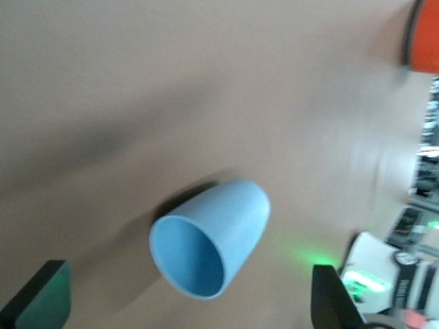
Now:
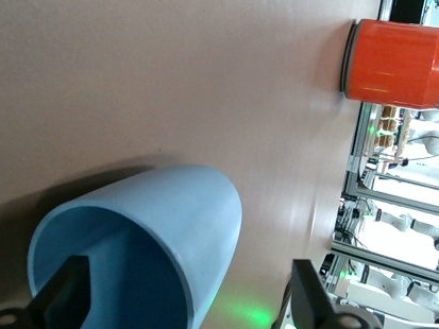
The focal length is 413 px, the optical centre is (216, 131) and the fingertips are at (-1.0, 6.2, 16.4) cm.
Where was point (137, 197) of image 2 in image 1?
[199, 211]
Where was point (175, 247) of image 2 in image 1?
[217, 241]
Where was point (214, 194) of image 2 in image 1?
[243, 205]
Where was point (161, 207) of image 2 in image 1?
[211, 216]
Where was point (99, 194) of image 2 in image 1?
[184, 211]
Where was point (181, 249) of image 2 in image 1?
[220, 241]
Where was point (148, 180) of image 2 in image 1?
[207, 198]
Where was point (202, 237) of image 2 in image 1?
[233, 232]
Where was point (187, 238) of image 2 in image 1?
[224, 233]
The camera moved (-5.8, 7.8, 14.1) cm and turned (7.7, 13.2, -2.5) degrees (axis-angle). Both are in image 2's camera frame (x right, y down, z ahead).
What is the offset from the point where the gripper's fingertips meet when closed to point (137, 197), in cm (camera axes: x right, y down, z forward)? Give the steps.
Match in image 1: (199, 211)
Lens distortion: small
Corrected for the turn = (199, 211) rotated by (-7.7, -13.2, 2.5) degrees = (93, 272)
Shift in y = 272 - 197 = 75 px
Pixels from centre = 272 - 131 = 141 px
Depth = (focal length · move down - pixels from centre · move ahead) / shift = (413 · 7.8 - 141 · 14.1) / 75 = (3221.4 - 1988.1) / 75 = 1233.3 / 75 = 16.4 cm
Right of the camera = (x - centre x) · depth / focal length = (137 - 216) · 16.4 / 413 = -3.1 cm
Down from the camera = (y - centre y) · depth / focal length = (197 - 131) · 16.4 / 413 = 2.6 cm
From the fingertips = (right, down, depth) - fingertips = (-3.1, 2.6, 16.4) - (-1.0, 6.2, 16.4) = (-2.1, -3.6, 0.0) cm
Would the fingertips close on that exact spot? no
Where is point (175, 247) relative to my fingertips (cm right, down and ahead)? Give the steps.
Match in image 1: (217, 241)
Lens distortion: small
Corrected for the turn = (217, 241) rotated by (-7.7, -13.2, 2.5) degrees = (111, 305)
Shift in x = 111 - 175 = -64 px
Pixels from centre = 111 - 216 = -105 px
Depth = (focal length · move right - pixels from centre · move ahead) / shift = (413 · (-5.8) - (-105) · 14.1) / (-64) = (-2395.4 - (-1480.5)) / (-64) = -914.9 / (-64) = 14.3 cm
Right of the camera = (x - centre x) · depth / focal length = (175 - 216) · 14.3 / 413 = -1.4 cm
Down from the camera = (y - centre y) · depth / focal length = (247 - 131) · 14.3 / 413 = 4.0 cm
From the fingertips = (right, down, depth) - fingertips = (-1.4, 4.0, 14.3) - (-1.0, 6.2, 16.4) = (-0.4, -2.2, -2.1) cm
Would the fingertips close on that exact spot? no
